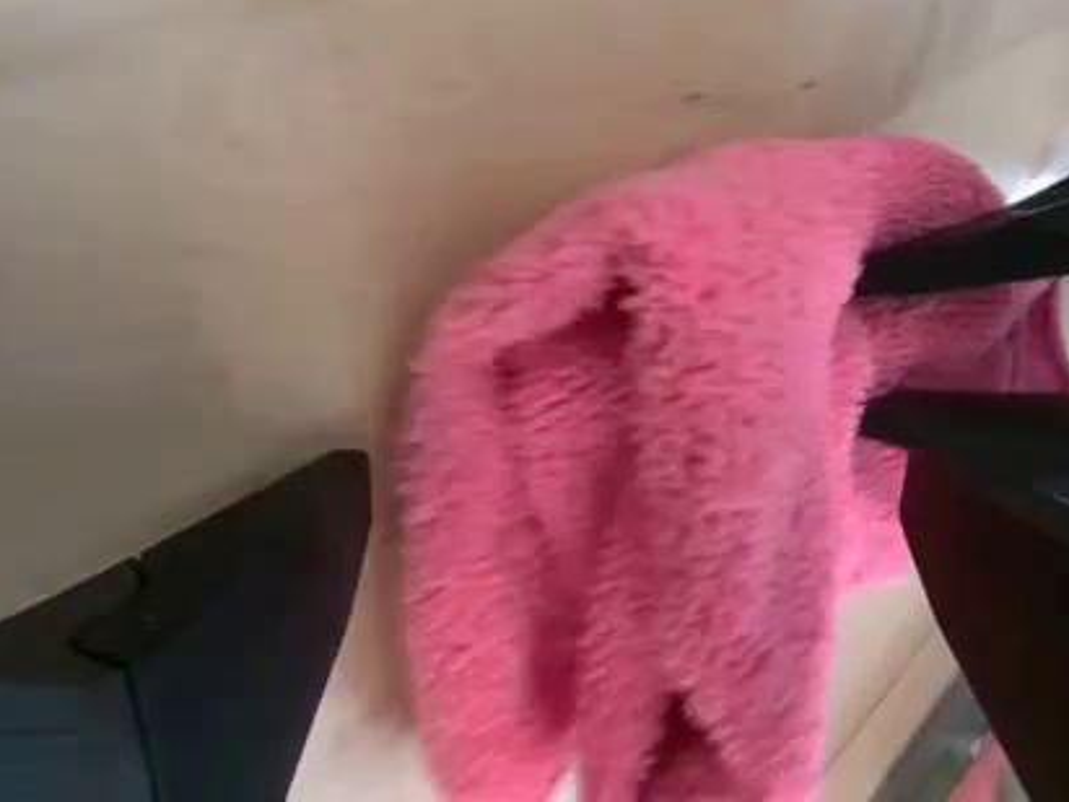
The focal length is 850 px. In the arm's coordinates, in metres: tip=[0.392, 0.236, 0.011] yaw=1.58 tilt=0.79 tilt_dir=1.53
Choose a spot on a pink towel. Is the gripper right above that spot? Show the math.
Pink towel: at (629, 465)
Going straight down, the gripper lands at: (654, 481)
Error right in the image ≈ 0.000 m
Error up in the image ≈ 0.000 m
Image right, in the arm's axes = (cos(yaw), sin(yaw)) = (cos(1.58), sin(1.58)) = (-0.009, 1.000)
Image up, in the arm's axes = (-sin(yaw), cos(yaw)) = (-1.000, -0.009)
Move = error right × image right + error up × image up = 0.000 × (-0.009, 1.000) + 0.000 × (-1.000, -0.009) = (0.000, 0.000) m
Goal = tip + move = (0.392, 0.236) + (0.000, 0.000) = (0.392, 0.236) m
Distance to move = √(0.000² + 0.000²) = 0.000 m
Lined up (within 0.02 m)? 0.000 < 0.02, so yes
